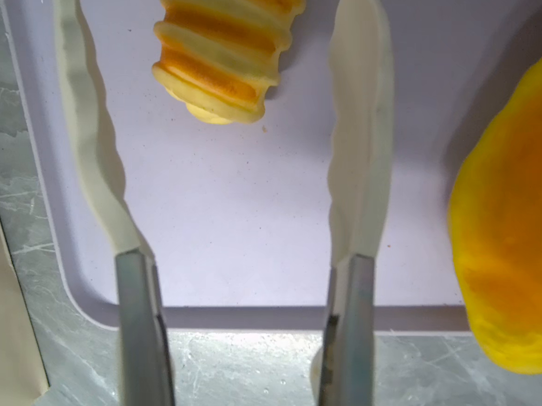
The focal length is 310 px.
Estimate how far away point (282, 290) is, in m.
0.19
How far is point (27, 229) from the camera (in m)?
0.22
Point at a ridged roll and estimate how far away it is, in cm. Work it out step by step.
Pixel: (221, 43)
Edges: (165, 10), (287, 49)
Apparent size = sqrt((287 - 165)**2 + (49 - 10)**2) = 128 px
Real size ~ 5.5 cm
Depth = focal length * real size / apparent size = 310 * 5.5 / 128 = 13.3 cm
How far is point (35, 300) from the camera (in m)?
0.23
